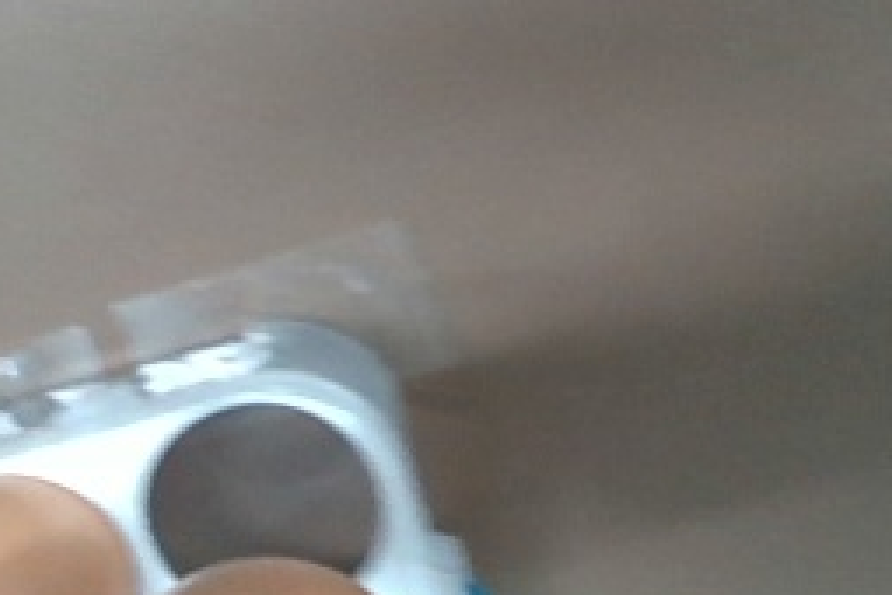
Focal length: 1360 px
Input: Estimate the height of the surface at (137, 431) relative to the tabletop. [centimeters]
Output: approx. 3.1 centimeters
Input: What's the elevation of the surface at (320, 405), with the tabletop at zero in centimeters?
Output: approx. 3.0 centimeters
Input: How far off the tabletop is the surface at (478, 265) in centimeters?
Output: approx. 0.0 centimeters
